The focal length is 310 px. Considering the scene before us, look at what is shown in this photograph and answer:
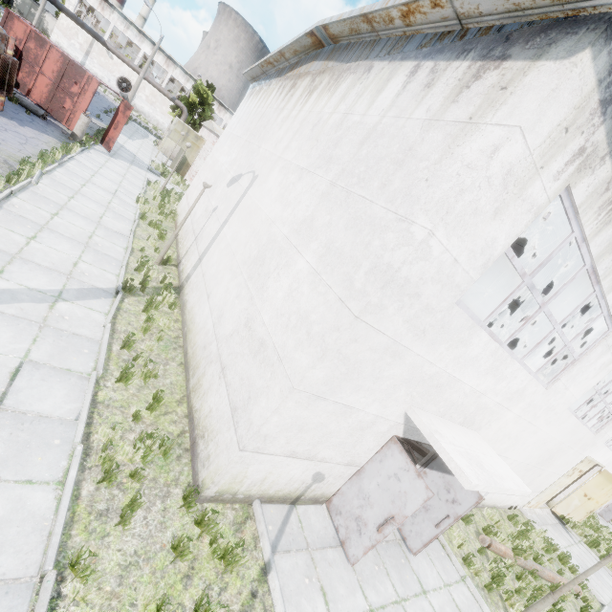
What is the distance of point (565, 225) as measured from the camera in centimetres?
729

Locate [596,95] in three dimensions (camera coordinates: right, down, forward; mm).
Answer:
(3288, -2389, 3467)

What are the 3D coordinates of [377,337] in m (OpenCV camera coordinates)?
(1.01, 0.44, 4.32)

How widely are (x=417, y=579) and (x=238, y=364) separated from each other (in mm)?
6210

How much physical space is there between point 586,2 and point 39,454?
8281 mm

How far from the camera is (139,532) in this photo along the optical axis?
13.3ft

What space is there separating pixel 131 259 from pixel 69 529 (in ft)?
26.2

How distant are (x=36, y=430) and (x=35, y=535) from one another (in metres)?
1.37

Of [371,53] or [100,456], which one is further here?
[371,53]

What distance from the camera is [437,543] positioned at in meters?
8.23

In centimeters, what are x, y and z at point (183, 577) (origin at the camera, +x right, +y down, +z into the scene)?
(-160, 353, 398)

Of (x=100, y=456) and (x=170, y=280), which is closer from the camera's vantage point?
(x=100, y=456)

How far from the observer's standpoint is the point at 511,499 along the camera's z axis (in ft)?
43.4

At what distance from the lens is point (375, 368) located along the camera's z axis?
470 cm

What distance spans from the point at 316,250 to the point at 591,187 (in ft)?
13.1

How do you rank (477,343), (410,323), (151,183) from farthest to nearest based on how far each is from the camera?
(151,183) → (477,343) → (410,323)

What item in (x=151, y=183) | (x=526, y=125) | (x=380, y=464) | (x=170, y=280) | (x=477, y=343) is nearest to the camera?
(x=526, y=125)

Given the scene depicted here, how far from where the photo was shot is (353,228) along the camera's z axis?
473 cm

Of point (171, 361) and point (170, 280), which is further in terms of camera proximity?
point (170, 280)

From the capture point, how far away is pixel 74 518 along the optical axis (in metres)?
3.74

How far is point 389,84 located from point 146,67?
34.6m

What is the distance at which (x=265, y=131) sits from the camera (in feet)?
34.4

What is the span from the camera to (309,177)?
6.57m
